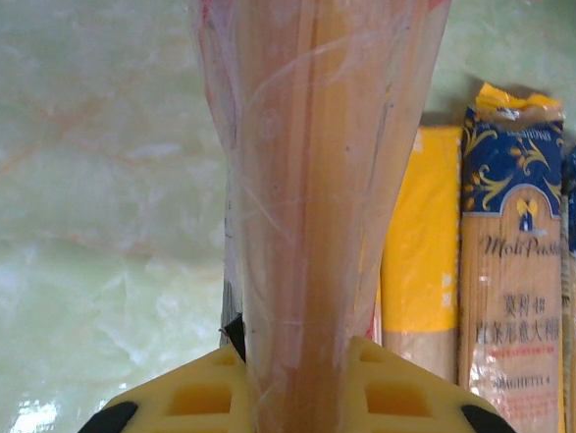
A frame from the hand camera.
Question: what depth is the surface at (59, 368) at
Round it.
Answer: approx. 8 inches

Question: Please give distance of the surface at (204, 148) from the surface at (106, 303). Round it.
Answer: approx. 4 inches

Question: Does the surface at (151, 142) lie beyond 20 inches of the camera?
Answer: no

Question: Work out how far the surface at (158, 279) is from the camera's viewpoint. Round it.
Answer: approx. 9 inches

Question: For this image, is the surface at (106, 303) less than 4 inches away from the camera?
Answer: no

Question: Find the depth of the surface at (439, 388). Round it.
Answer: approx. 3 inches

